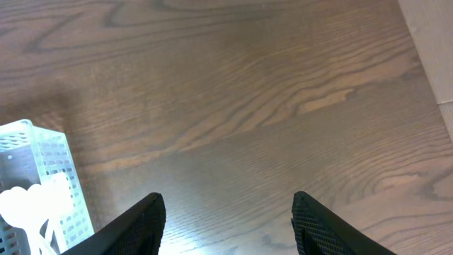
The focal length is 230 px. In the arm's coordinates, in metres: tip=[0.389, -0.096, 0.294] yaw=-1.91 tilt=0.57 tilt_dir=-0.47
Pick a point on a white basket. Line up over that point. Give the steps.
White basket: at (35, 153)
Where the gripper would land: (209, 170)
Error right in the picture ~ -0.227 m
Error up in the picture ~ 0.025 m
Picture right, in the arm's axes = (cos(yaw), sin(yaw)) = (cos(-1.91), sin(-1.91)) = (-0.333, -0.943)
Picture up, in the arm's axes = (-sin(yaw), cos(yaw)) = (0.943, -0.333)
Move = error right * picture right + error up * picture up = -0.227 * (-0.333, -0.943) + 0.025 * (0.943, -0.333) = (0.099, 0.206) m
Goal = tip + move = (0.389, -0.096) + (0.099, 0.206) = (0.488, 0.110) m
Distance to move = sqrt(0.099**2 + 0.206**2) = 0.229 m
Lined up before moving (within 0.02 m)? 0.229 >= 0.02, so no
